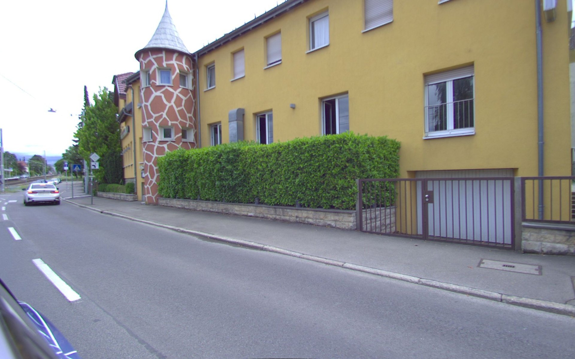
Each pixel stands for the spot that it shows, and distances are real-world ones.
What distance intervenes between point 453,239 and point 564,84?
15.3 feet

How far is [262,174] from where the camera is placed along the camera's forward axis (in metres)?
10.2

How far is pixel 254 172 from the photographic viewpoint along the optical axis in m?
10.4

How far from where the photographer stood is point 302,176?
902 cm

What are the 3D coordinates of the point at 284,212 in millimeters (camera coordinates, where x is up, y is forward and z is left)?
(-1057, 9472, -37)

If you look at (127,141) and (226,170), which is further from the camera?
(127,141)

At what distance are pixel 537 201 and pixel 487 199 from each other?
1236 millimetres

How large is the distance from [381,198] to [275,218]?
338 cm

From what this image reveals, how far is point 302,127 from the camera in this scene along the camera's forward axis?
483 inches

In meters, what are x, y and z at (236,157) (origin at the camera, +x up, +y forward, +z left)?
(0.75, 11.05, 1.73)

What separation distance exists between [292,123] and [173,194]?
683cm

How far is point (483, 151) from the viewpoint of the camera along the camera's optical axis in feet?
26.5

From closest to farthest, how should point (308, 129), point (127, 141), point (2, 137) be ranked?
1. point (308, 129)
2. point (127, 141)
3. point (2, 137)

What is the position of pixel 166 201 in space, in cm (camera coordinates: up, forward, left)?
(-113, 1520, 592)

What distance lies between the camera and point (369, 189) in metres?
8.09

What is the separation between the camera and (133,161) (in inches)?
794

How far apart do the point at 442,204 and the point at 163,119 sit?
13.7 m

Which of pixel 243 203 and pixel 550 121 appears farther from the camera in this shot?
pixel 243 203

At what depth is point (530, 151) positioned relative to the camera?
7427 mm

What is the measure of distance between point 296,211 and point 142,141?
11.5 metres

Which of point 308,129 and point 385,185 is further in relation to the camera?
point 308,129

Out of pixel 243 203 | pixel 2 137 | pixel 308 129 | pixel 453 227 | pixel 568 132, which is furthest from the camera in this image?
pixel 2 137

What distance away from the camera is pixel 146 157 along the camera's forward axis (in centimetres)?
1626
